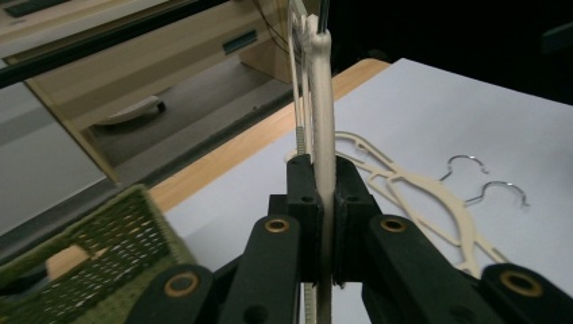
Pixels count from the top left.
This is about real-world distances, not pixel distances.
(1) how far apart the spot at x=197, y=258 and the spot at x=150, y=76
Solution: ~1202 mm
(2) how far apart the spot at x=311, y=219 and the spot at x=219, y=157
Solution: ~507 mm
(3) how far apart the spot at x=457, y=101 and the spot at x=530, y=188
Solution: ~212 mm
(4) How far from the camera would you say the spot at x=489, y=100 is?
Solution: ~532 mm
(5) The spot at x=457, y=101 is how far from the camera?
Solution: ~544 mm
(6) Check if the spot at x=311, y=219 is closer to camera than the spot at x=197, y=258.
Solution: yes
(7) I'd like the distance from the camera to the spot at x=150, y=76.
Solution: ~1349 mm
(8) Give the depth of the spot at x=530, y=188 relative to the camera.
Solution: ~393 mm
